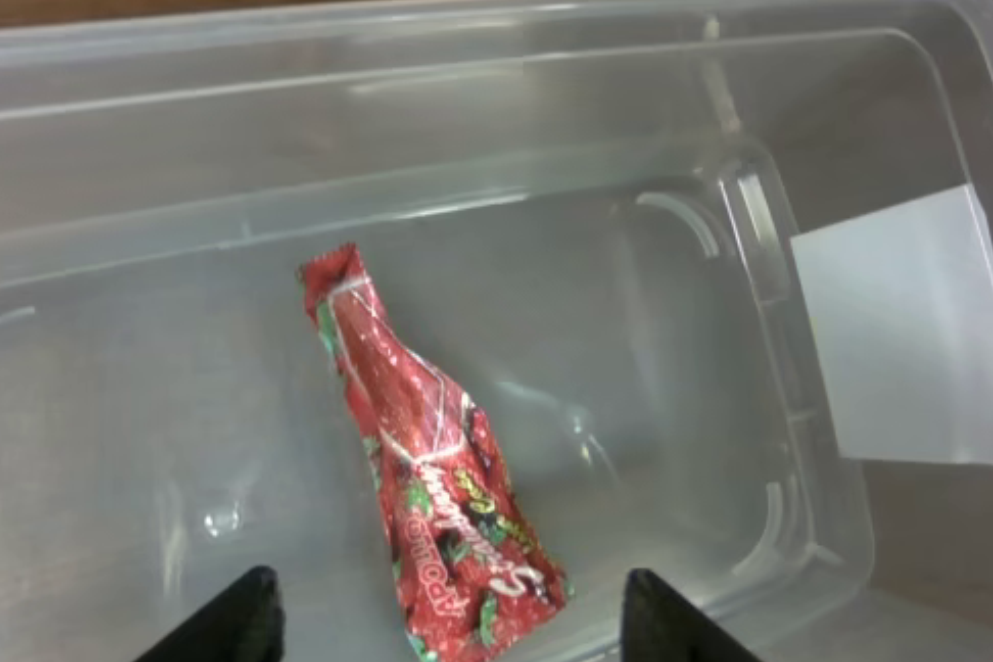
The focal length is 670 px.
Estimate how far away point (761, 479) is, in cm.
24.7
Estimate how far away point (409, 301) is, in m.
0.22
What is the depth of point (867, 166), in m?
0.20
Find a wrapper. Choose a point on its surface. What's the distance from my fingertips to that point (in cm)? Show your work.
Where the fingertips would meet: pixel (450, 598), depth: about 9.5 cm
Wrapper: pixel (479, 579), depth: about 20.1 cm
Forward = object depth - fingertip depth = 20.1 - 9.5 = 10.6 cm
Right of the fingertips: about 0.9 cm
Down from the fingertips: about 3.3 cm
Straight-line distance = sqrt(forward^2 + right^2 + down^2) = sqrt(10.6^2 + 0.9^2 + 3.3^2) = 11.1 cm
